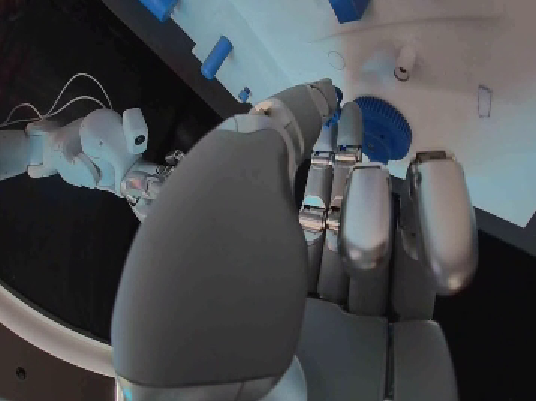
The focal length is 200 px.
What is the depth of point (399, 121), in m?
0.130
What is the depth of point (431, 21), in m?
0.068
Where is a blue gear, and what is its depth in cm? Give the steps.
Pixel: (387, 132)
Endpoints: (380, 99), (390, 158)
Apparent span = √((390 − 380)² + (158 − 99)²) = 60 px
True span ≈ 4.3 cm
Distance from the camera = focal length × true span ÷ apparent span = 200 × 4.3 ÷ 60 = 14.3 cm
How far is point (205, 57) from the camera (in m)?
0.254
